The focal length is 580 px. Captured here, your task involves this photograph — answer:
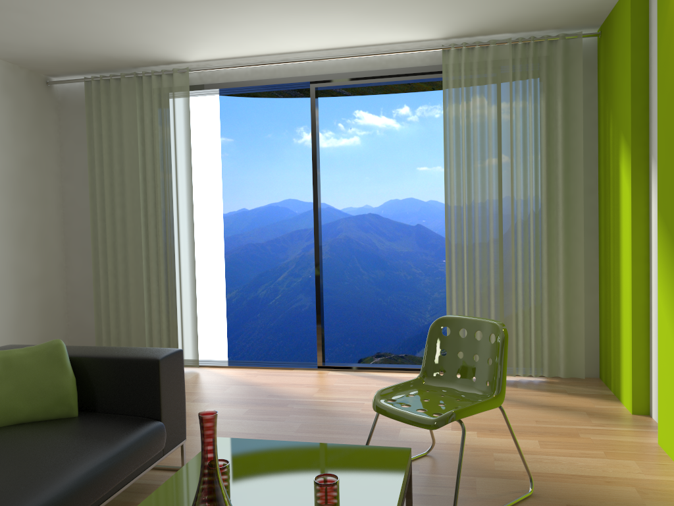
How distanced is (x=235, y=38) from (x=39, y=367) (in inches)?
110

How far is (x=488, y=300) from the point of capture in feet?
14.9

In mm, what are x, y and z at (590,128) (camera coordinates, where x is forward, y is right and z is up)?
(4435, 1923, 948)

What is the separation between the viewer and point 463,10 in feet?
12.8

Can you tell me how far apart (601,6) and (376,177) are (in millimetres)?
7178

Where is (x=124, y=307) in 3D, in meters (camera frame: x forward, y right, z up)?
(5.21, -1.89, -0.48)

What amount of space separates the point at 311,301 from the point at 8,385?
28.5ft

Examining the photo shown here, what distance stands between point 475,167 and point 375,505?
3215 mm

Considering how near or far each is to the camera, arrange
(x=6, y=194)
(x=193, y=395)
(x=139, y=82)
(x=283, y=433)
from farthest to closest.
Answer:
(x=139, y=82), (x=6, y=194), (x=193, y=395), (x=283, y=433)

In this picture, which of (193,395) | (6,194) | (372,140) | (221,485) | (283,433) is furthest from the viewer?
(372,140)

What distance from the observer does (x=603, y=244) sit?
4.29 m

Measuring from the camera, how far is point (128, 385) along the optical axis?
2.75 m

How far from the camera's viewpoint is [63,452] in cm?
224

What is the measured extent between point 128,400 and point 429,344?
1.48 metres

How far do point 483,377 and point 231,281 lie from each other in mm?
8589

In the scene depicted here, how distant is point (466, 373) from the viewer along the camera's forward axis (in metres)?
2.78

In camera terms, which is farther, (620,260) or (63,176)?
(63,176)

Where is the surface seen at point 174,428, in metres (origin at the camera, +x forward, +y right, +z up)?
(2.84, -0.79, -0.85)

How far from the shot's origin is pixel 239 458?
86.6 inches

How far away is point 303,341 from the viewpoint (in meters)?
11.2

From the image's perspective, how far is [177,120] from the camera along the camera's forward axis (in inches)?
196

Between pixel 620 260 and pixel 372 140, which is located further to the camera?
pixel 372 140

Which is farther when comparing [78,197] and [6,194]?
[78,197]
